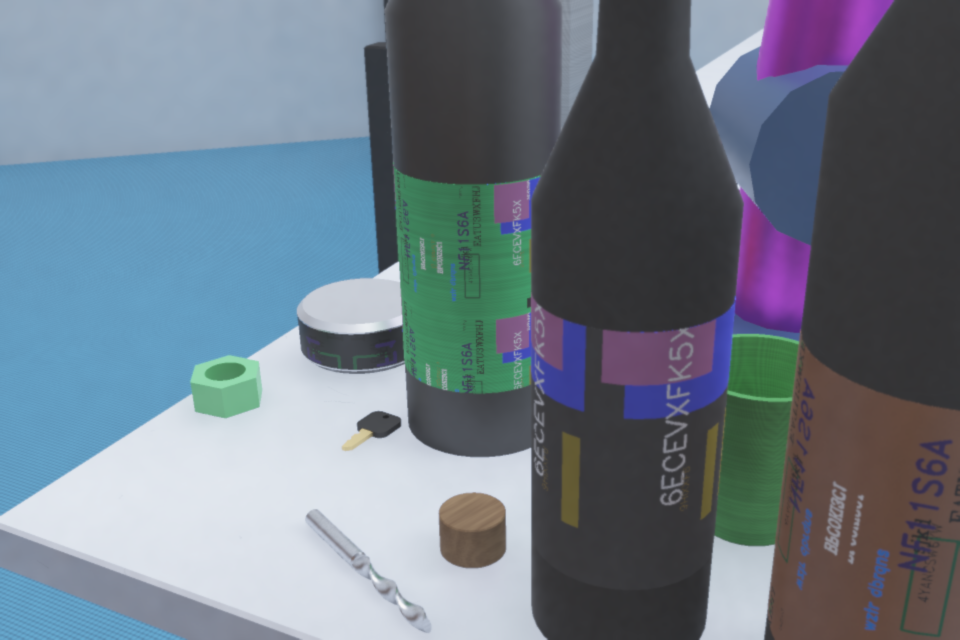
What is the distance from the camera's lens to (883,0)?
0.54 metres

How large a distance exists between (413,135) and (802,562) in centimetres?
27.2

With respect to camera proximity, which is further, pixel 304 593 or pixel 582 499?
pixel 304 593

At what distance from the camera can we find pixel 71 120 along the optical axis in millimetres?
3722

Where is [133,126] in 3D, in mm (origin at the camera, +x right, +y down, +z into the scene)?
(-1283, -717, 3782)

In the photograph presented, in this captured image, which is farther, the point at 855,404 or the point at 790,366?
the point at 790,366

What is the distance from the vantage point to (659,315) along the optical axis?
13.69 inches

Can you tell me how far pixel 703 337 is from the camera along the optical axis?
35.8 cm

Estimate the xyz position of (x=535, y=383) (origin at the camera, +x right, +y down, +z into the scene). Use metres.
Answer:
(0.021, 0.024, 0.391)

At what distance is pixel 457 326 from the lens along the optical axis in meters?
0.53

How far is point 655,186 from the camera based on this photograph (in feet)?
1.10

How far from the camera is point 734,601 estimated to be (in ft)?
1.47

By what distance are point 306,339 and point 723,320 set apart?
0.36 meters

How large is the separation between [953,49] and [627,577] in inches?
8.76

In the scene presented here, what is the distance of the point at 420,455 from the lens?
563 mm

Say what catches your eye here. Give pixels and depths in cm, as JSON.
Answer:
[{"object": "nut", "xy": [226, 386], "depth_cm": 59.9}, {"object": "can", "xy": [353, 326], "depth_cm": 64.0}]

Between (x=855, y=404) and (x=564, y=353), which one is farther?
(x=564, y=353)

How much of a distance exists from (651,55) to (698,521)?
177mm
